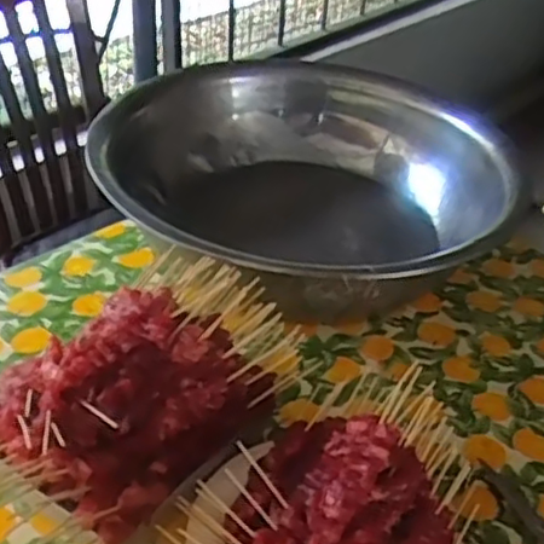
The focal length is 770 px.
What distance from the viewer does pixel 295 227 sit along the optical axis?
4.100ft

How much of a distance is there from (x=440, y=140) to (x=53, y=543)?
0.823 meters

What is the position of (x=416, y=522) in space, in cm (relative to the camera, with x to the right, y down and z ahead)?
(12.9, 22.3, 68.6)

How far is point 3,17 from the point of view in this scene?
1460mm

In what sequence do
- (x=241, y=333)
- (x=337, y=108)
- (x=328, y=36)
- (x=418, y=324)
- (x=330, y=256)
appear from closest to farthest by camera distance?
(x=241, y=333)
(x=418, y=324)
(x=330, y=256)
(x=337, y=108)
(x=328, y=36)

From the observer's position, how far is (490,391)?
956mm

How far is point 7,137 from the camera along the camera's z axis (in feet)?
5.196

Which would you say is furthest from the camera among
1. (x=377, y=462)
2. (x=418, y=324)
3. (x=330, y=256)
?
(x=330, y=256)

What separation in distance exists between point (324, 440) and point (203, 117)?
0.671 metres

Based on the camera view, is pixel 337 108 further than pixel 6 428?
Yes

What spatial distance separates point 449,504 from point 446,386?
0.187m

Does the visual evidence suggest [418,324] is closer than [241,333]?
No

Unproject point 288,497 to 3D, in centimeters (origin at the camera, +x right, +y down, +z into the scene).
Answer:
(1.5, 21.2, 72.4)

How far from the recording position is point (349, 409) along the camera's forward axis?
882mm

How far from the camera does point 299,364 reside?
924mm

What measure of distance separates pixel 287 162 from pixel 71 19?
0.602 meters

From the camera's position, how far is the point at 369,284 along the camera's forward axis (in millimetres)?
862

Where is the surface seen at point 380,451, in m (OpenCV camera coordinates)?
(0.097, 0.161, 0.693)

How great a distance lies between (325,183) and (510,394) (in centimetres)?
54.1

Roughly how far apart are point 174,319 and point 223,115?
22.77 inches

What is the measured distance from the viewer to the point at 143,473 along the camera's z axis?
2.376 ft

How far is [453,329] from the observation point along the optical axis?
1046 millimetres
